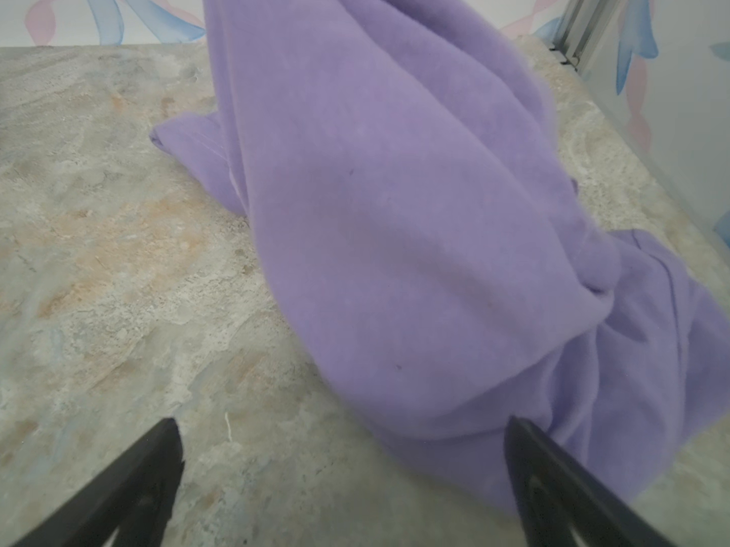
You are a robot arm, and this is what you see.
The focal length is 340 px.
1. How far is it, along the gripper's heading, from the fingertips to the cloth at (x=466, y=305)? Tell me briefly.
About 0.9in.
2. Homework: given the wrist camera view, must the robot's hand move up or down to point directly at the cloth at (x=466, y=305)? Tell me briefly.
Nudge it up.
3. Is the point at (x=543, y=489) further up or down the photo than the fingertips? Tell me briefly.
The point at (x=543, y=489) is further down in the photo.
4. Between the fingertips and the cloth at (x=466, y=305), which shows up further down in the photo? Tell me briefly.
The fingertips are further down in the photo.
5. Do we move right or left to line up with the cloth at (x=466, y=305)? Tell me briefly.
Easy: right.
